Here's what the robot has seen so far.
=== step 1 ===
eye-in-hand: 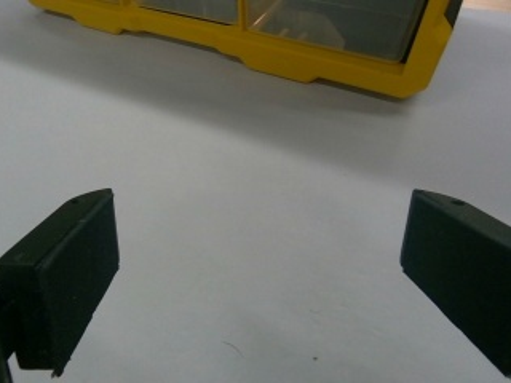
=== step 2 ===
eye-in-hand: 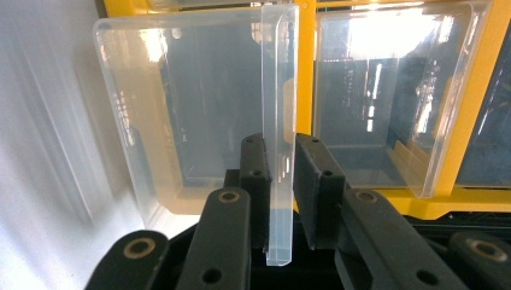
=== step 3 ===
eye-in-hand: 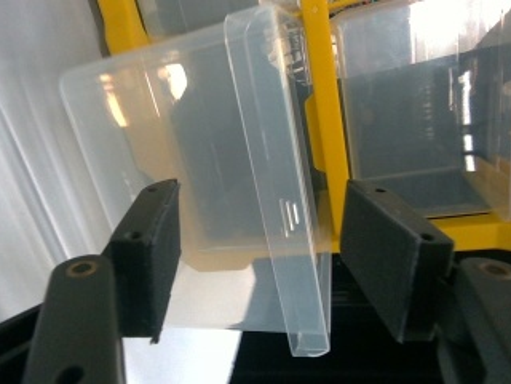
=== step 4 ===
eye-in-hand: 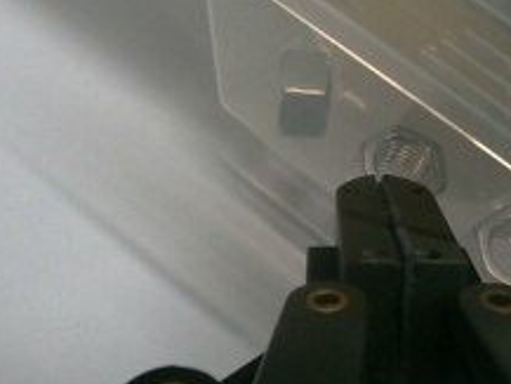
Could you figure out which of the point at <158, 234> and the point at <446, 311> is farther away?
point at <158, 234>
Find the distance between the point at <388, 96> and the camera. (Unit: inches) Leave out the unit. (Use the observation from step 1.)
10.1
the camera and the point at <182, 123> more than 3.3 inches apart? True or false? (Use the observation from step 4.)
True.
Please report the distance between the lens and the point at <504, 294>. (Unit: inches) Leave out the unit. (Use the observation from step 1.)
2.8
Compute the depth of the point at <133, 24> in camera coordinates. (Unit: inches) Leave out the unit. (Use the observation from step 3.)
6.8
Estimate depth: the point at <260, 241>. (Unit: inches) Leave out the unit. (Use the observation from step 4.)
6.0
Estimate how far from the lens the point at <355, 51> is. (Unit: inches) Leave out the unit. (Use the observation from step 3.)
6.9
